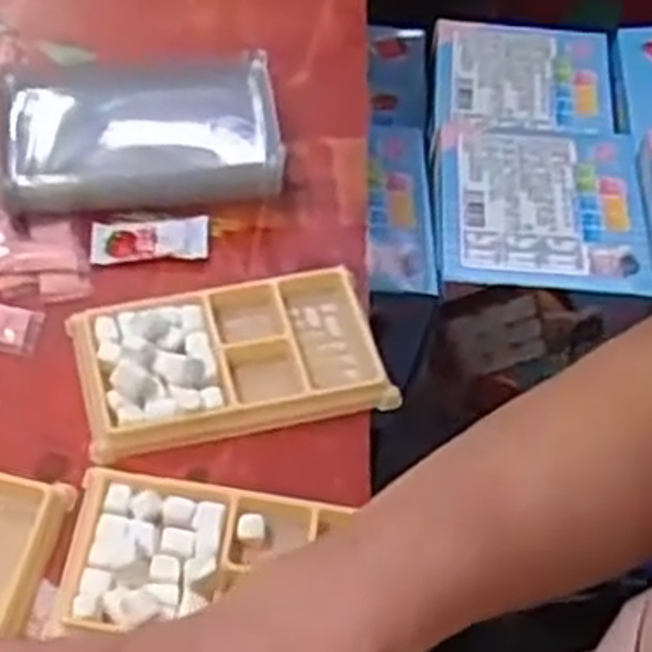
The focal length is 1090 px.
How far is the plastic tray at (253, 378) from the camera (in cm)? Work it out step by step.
Edge pixels: (82, 391), (371, 332)
True span ≈ 13.4 cm
Span in pixels = √((371 − 82)² + (391 − 332)²) = 295 px
Distance from the camera = focal length × true span / span in pixels = 1090 × 13.4 / 295 = 49.5 cm
